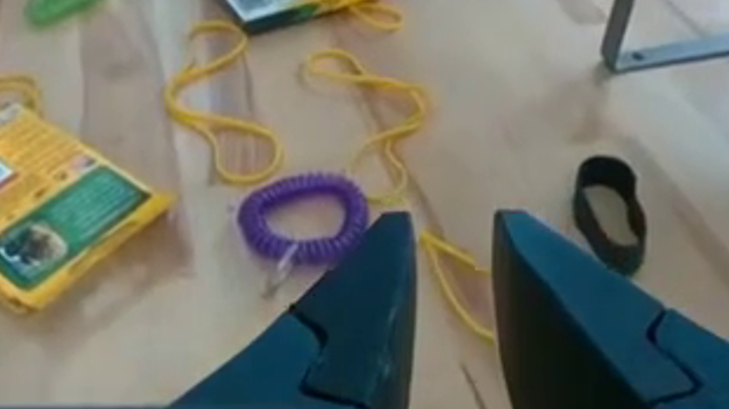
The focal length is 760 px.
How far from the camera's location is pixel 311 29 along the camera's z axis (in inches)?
17.25

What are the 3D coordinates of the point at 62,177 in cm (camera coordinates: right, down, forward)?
(-13.0, -1.2, 33.6)

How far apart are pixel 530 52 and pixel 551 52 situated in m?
0.012

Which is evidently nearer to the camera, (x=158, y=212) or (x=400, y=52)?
(x=158, y=212)

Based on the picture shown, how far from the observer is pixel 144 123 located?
37.9 cm

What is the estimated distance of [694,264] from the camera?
323 millimetres

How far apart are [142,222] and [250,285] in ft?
0.172

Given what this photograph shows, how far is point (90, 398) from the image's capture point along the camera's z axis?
278 mm

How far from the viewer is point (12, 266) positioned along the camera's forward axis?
0.998 ft

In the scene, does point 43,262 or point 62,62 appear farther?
point 62,62

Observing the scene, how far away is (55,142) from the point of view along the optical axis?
351 mm

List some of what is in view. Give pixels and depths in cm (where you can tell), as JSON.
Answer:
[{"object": "purple coil", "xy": [309, 210], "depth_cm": 33.9}, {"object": "black band", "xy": [610, 205]}]

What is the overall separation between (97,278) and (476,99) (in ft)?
0.666

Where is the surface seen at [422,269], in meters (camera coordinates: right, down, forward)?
(0.024, 0.026, 0.320)

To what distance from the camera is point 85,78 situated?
0.403 m

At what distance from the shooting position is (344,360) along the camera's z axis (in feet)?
0.219

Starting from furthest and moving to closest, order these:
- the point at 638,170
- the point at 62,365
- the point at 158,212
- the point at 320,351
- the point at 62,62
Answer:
the point at 62,62 → the point at 638,170 → the point at 158,212 → the point at 62,365 → the point at 320,351

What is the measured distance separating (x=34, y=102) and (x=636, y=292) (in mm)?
370
